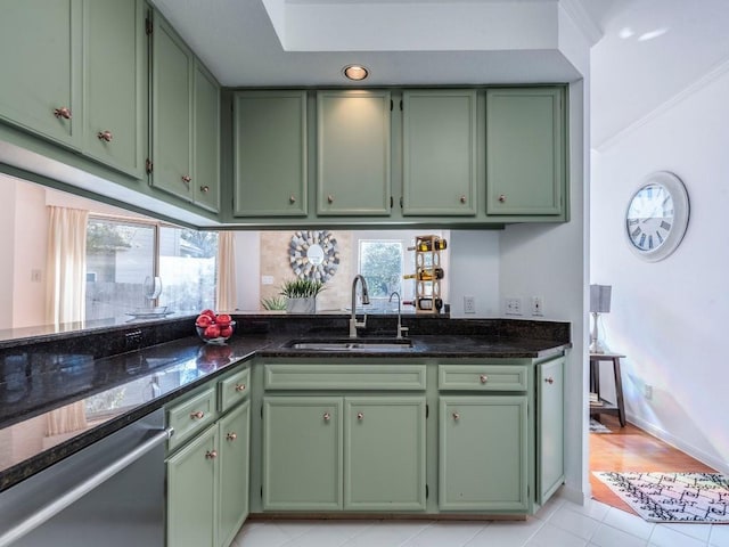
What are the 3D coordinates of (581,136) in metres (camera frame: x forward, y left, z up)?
(2.12, -1.24, 0.78)

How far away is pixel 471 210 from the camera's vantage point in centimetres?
212

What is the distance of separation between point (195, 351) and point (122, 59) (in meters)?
1.23

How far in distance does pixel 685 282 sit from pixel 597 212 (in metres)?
1.27

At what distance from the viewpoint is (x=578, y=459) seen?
208 cm

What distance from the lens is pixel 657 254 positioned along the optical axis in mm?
2939

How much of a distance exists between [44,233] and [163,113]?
323 cm

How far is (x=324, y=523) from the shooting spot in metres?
1.87

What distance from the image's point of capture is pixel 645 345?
10.2 feet

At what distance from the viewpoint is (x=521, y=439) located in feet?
5.99

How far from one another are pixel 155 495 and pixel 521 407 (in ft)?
5.14

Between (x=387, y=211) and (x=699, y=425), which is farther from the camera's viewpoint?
(x=699, y=425)

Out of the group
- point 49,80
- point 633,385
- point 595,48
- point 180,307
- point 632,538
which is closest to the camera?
point 49,80

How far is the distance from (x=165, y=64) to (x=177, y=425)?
4.75 ft

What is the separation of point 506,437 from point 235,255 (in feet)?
16.6

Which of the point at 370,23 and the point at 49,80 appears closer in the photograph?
the point at 49,80

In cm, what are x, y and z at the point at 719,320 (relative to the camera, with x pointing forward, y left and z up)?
(244, -233, -31)

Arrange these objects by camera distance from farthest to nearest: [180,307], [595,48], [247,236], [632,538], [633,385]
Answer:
[247,236] → [180,307] → [633,385] → [595,48] → [632,538]

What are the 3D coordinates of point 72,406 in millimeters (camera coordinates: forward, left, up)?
(984, 776, -352)

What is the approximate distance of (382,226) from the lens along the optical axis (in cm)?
234

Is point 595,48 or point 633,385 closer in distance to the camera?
point 595,48

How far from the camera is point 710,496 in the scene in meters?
2.13

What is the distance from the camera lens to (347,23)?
1.82 metres
